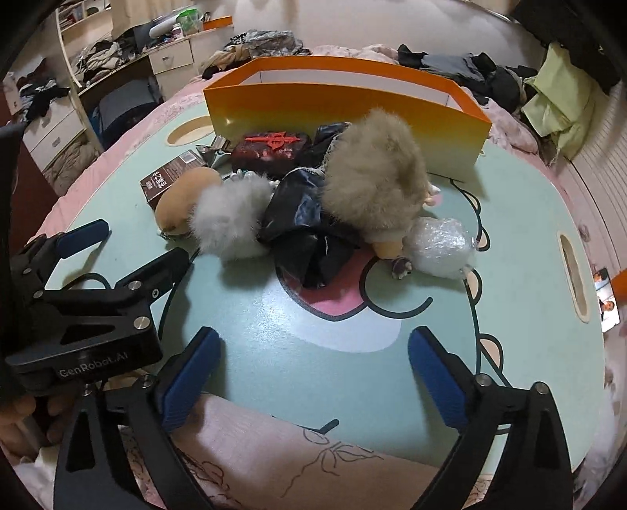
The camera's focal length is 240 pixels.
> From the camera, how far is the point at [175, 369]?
About 0.07 metres from the camera.
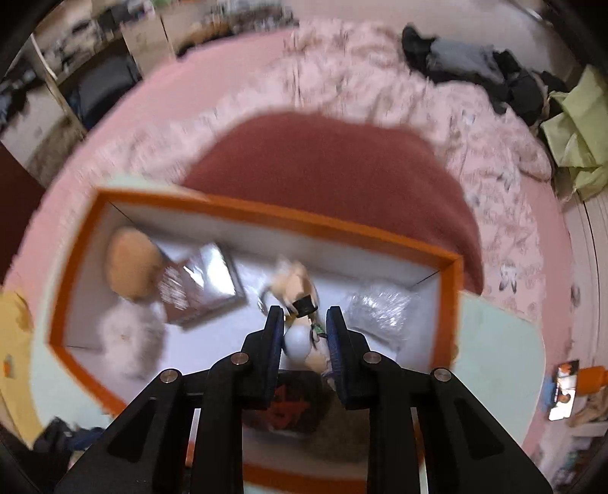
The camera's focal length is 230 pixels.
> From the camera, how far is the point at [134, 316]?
About 0.14 metres from the camera.
